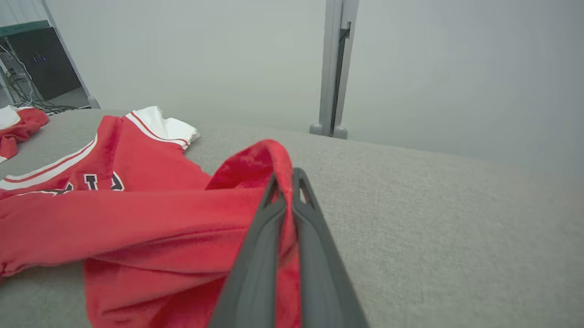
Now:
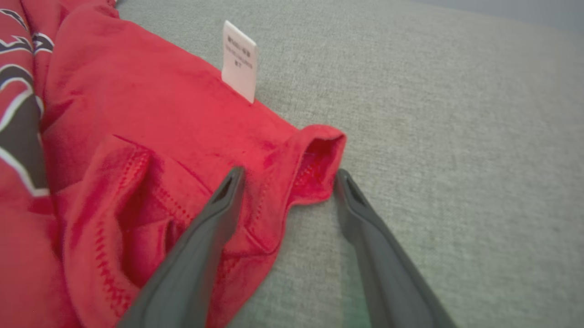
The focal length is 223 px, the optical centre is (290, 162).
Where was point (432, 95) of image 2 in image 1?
[406, 240]
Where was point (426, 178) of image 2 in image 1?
[401, 308]
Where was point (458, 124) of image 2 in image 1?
[424, 264]
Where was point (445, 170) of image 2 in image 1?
[414, 302]
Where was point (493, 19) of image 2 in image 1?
[457, 167]
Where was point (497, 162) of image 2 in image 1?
[452, 296]
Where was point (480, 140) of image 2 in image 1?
[440, 278]
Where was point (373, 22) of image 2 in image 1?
[366, 175]
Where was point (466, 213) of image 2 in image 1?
out of view
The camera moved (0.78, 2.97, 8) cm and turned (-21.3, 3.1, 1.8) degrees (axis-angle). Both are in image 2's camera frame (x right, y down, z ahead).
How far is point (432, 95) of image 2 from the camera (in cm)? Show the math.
In image 1: (406, 240)
Lens distortion: small
Without the rotation = (406, 240) rotated by (21.3, -3.1, -1.8) degrees = (386, 150)
Shift in y = 150 - 95 = 55 px
Pixels from centre = 150 - 162 = -12 px
Depth = (focal length * move down - pixels from centre * move ahead) / shift = (223 * 2.97 - (-12) * 8) / 55 = (662.31 - (-96)) / 55 = 758.31 / 55 = 13.8 cm
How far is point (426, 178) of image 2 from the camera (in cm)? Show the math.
In image 1: (401, 308)
Lens distortion: small
Without the rotation = (401, 308) rotated by (21.3, -3.1, -1.8) degrees = (375, 205)
Shift in x = 375 - 426 = -51 px
Pixels from centre = 375 - 290 = 85 px
Depth = (focal length * move right - pixels from centre * move ahead) / shift = (223 * 0.78 - 85 * 8) / (-51) = (173.94 - 680) / (-51) = -506.06 / (-51) = 9.9 cm
